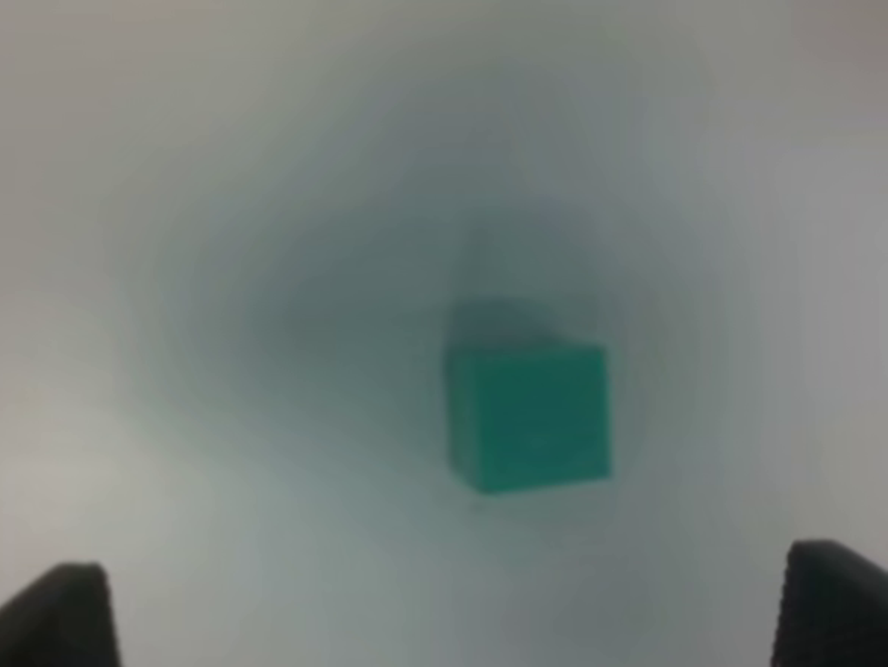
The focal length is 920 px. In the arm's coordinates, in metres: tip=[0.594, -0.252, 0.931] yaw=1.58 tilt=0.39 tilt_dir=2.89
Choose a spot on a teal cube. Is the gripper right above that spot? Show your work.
Teal cube: at (526, 405)
Going straight down, the gripper lands at: (339, 453)
Gap right in the image ≈ 0.050 m
Gap up in the image ≈ 0.017 m
Image right, in the arm's axes = (cos(yaw), sin(yaw)) = (cos(1.58), sin(1.58)) = (-0.009, 1.000)
Image up, in the arm's axes = (-sin(yaw), cos(yaw)) = (-1.000, -0.009)
Move = gap right × image right + gap up × image up = 0.050 × (-0.009, 1.000) + 0.017 × (-1.000, -0.009) = (-0.017, 0.050) m
Goal = tip + move = (0.594, -0.252) + (-0.017, 0.050) = (0.577, -0.202) m
Distance to move = √((-0.017)² + 0.050²) = 0.053 m
Lined up (within 0.02 m)? 0.053 ≥ 0.02, so no
